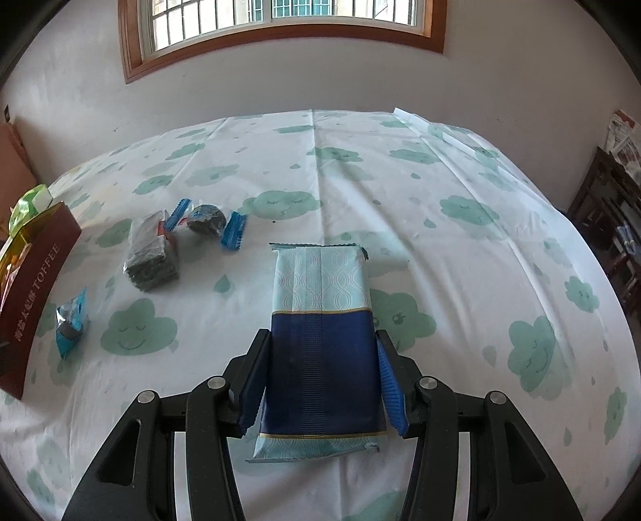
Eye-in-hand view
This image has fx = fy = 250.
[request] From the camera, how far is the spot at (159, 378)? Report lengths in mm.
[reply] approx. 109 millimetres
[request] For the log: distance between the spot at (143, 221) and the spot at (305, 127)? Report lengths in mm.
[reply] approx. 295 millimetres
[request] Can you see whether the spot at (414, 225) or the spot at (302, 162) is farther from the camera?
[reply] the spot at (302, 162)
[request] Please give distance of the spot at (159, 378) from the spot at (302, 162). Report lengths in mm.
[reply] approx. 249 millimetres
